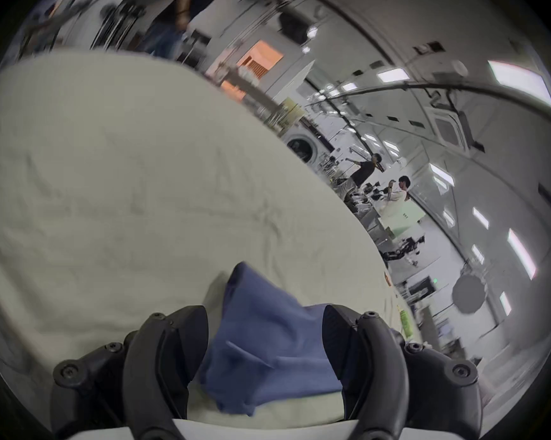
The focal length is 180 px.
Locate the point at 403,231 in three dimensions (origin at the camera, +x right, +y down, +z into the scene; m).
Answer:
(3.941, 0.314, 4.653)

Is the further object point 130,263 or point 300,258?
point 300,258

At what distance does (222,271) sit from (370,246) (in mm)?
1136

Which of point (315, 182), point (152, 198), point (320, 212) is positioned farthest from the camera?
point (315, 182)

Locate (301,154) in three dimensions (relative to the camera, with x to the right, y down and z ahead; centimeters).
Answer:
(33.6, -83.8, 218.7)

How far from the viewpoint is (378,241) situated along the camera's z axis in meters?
5.53

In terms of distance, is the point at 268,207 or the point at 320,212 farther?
the point at 320,212

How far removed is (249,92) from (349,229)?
6.020 feet

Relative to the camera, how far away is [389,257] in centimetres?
399.8

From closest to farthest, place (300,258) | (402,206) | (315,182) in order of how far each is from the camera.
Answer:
(300,258) → (315,182) → (402,206)

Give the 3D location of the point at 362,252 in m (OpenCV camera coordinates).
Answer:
(0.408, 0.149, 0.769)

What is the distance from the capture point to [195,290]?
0.14m

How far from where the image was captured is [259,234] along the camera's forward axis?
0.27m

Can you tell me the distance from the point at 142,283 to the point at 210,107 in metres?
0.57

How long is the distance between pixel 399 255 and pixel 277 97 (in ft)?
21.94

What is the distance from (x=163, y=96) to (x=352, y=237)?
86.5 cm

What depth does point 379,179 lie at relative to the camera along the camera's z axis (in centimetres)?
694.6

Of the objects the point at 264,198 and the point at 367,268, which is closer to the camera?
the point at 264,198

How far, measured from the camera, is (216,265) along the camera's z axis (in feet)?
0.57

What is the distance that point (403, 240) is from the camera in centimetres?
406.6

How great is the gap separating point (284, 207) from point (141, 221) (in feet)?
0.97

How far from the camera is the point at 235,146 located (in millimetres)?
417

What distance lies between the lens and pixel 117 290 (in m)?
0.09
